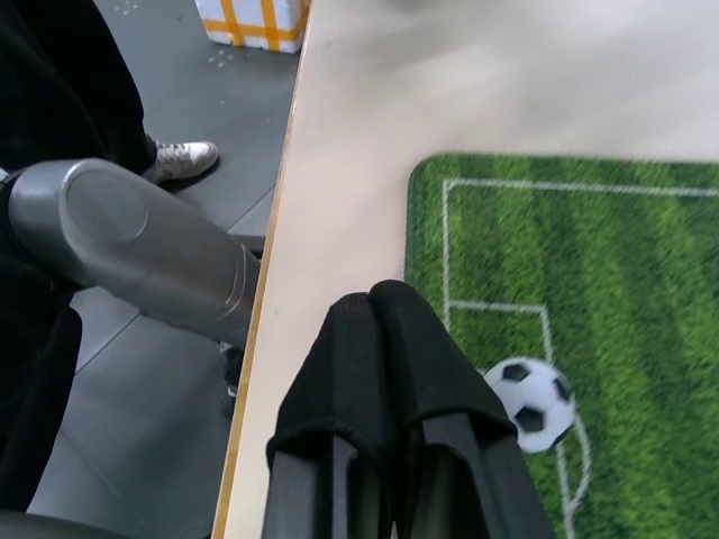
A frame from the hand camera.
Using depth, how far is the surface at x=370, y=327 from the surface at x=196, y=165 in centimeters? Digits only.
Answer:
98.0
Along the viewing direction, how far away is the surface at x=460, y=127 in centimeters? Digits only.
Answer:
18.6
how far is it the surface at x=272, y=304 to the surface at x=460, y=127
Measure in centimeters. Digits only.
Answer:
11.0
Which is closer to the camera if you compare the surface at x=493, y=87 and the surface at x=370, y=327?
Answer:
surface at x=370, y=327
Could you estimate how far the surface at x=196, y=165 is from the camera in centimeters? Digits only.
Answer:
96.5
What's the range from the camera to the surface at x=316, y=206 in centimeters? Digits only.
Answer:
16.3
